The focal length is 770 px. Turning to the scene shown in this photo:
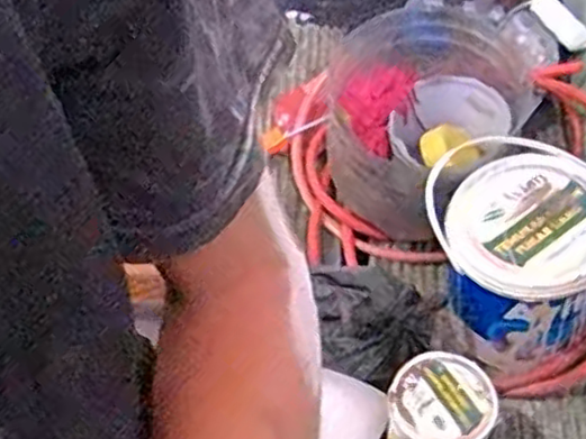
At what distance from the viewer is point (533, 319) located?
2.690 feet

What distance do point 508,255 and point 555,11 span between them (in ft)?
1.480

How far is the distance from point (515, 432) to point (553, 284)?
0.694ft

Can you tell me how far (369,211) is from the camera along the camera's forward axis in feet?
3.348

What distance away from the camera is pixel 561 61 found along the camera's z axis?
1076mm

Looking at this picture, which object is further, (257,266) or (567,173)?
(567,173)

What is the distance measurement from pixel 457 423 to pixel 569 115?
0.512 meters

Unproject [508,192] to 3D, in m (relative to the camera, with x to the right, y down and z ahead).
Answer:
(0.236, -0.029, 0.845)

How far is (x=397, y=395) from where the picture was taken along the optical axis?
76.2 cm

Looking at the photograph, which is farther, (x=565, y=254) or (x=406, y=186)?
(x=406, y=186)

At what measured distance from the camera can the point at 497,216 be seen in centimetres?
83.2

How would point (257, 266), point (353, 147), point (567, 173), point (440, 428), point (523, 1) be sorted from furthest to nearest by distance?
point (523, 1) > point (353, 147) > point (567, 173) > point (440, 428) > point (257, 266)

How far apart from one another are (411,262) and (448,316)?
11.1 cm

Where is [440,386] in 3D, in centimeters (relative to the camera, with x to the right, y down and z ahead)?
(14.9, 16.9, 76.8)

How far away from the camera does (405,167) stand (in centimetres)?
89.3

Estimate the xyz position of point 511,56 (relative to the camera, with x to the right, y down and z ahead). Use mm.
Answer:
(266, -197, 955)

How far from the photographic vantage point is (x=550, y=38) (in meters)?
1.076

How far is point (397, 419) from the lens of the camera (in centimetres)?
74.7

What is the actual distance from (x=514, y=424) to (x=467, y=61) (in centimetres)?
46.1

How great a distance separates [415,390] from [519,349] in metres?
0.190

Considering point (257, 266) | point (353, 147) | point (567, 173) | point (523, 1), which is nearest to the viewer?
point (257, 266)

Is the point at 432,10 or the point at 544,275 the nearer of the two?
the point at 544,275

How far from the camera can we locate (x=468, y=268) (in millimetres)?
797
